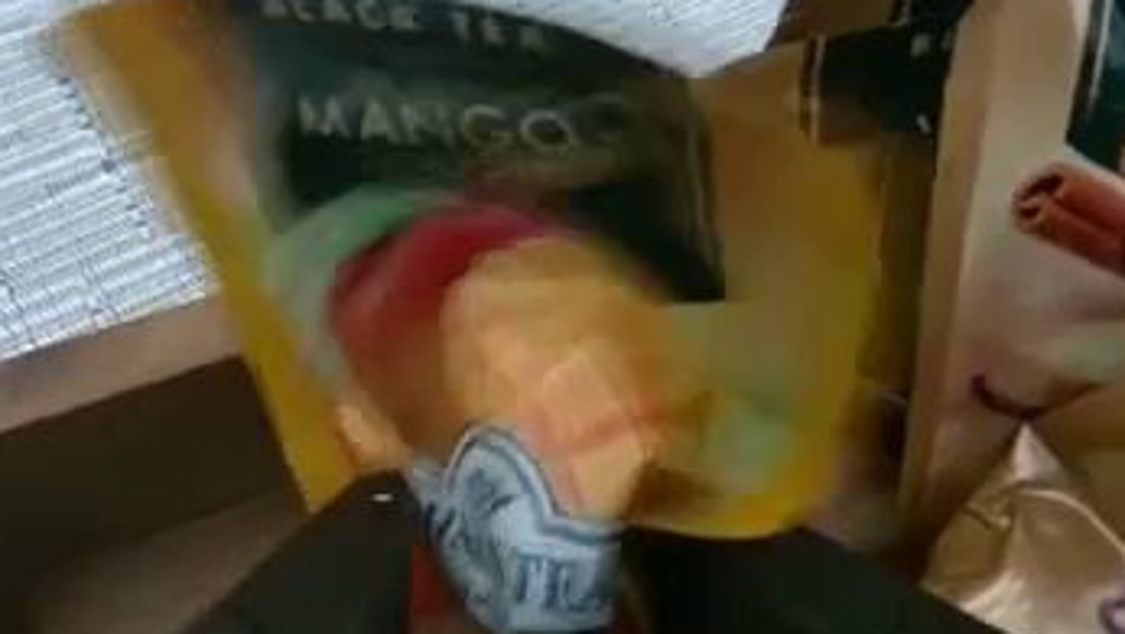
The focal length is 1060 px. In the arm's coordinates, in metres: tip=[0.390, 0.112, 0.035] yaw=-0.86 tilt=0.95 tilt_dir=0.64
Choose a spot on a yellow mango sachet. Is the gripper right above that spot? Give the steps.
Yellow mango sachet: pixel (492, 300)
Going straight down, the gripper lands at: (518, 493)
Gap right in the picture ≈ -0.006 m
Gap up in the picture ≈ 0.007 m
Picture right, in the arm's axes = (cos(yaw), sin(yaw)) = (cos(-0.86), sin(-0.86)) = (0.652, -0.758)
Picture up, in the arm's axes = (-sin(yaw), cos(yaw)) = (0.758, 0.652)
Move = gap right · picture right + gap up · picture up = -0.006 · (0.652, -0.758) + 0.007 · (0.758, 0.652) = (0.001, 0.009) m
Target = tip + move = (0.390, 0.112) + (0.001, 0.009) = (0.391, 0.121) m
Distance to move = √(0.001² + 0.009²) = 0.009 m
Lined up (within 0.02 m)? 0.009 < 0.02, so yes
